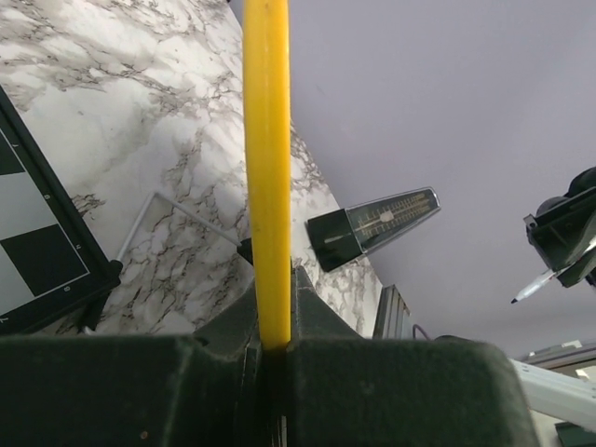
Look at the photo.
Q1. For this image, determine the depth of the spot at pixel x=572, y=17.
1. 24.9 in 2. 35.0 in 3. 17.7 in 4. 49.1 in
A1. 1.

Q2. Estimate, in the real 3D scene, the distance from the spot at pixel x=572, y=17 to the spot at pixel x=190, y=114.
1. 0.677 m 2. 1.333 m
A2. 1.

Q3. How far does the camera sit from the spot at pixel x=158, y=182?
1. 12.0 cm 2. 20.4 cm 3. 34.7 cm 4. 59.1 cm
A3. 3.

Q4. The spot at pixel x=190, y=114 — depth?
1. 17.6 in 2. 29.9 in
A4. 1.

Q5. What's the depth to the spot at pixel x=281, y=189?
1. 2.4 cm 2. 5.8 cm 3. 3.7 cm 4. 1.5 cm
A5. 2.

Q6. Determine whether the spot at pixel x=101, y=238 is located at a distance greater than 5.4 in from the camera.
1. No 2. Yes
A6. 2.

